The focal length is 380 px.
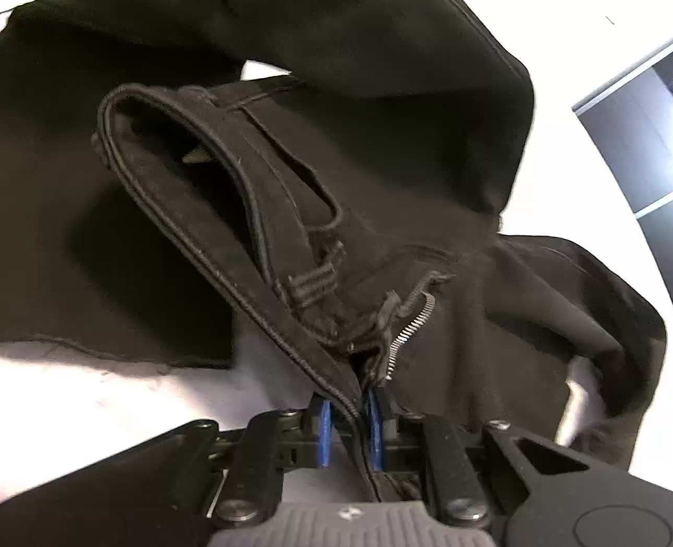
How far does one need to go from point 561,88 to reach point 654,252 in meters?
1.200

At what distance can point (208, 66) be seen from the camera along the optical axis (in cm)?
26.4

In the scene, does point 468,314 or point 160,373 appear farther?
point 468,314

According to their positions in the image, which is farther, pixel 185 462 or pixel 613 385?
pixel 613 385

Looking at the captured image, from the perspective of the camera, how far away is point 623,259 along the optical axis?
2.589 ft

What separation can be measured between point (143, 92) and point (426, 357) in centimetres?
21.2

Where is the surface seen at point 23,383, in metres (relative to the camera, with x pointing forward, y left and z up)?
(0.140, 0.154, -0.049)

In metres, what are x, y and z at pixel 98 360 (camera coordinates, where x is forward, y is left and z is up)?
(0.167, 0.120, -0.041)

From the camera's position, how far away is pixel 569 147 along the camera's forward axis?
0.901 meters

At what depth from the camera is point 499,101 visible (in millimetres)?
262

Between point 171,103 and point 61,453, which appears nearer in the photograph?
point 171,103

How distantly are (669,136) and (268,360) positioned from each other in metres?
2.634

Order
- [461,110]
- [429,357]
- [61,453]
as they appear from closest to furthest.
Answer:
[61,453], [429,357], [461,110]

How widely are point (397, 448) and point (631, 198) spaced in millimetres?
2612

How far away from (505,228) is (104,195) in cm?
41.5

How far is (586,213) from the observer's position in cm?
72.3

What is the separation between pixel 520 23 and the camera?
2.102 meters

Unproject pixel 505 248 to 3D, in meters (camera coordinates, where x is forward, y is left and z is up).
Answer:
(0.330, -0.151, 0.025)

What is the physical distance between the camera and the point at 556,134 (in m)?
0.879

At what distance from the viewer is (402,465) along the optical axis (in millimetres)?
90

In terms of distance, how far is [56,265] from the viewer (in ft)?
0.539

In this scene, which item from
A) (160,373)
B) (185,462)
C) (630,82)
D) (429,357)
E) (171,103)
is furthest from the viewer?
(630,82)

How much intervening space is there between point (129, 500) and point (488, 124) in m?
0.323
